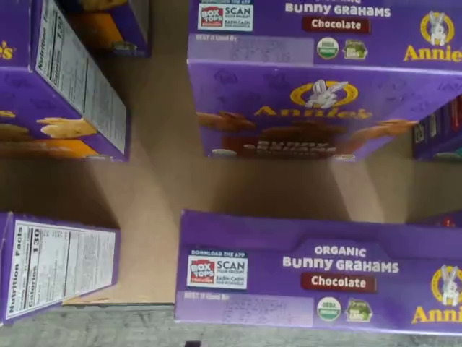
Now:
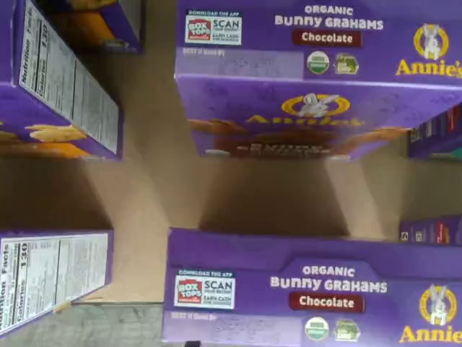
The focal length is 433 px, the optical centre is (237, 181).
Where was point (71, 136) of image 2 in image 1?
[81, 132]
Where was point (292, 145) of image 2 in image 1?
[299, 142]
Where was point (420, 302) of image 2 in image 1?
[432, 282]
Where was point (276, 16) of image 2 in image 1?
[287, 4]
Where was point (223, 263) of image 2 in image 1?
[235, 244]
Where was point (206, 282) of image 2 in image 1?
[219, 262]
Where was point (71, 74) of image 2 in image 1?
[83, 68]
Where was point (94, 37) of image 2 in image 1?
[104, 40]
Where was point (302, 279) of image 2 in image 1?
[313, 259]
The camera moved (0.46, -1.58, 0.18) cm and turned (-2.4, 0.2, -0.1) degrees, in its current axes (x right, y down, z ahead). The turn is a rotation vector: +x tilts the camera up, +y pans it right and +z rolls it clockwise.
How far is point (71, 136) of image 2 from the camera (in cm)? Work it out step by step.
Match in image 1: (81, 132)
Lens distortion: small
Without the rotation = (81, 132) rotated by (2.4, -0.2, 0.1) degrees = (79, 113)
Shift in y = 113 − 136 = -23 px
Pixels from centre = 113 − 181 = -68 px
Depth = (focal length × move down − pixels from centre × move ahead) / shift = (433 × (-1.58) − (-68) × 0.18) / (-23) = (-684.14 − (-12.24)) / (-23) = -671.9 / (-23) = 29.2 cm
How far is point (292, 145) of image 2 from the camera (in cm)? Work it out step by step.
Match in image 1: (299, 142)
Lens distortion: small
Without the rotation = (299, 142) rotated by (2.4, -0.2, 0.1) degrees = (298, 124)
Shift in y = 124 − 145 = -21 px
Pixels from centre = 124 − 181 = -57 px
Depth = (focal length × move down − pixels from centre × move ahead) / shift = (433 × (-1.58) − (-57) × 0.18) / (-21) = (-684.14 − (-10.26)) / (-21) = -673.88 / (-21) = 32.1 cm
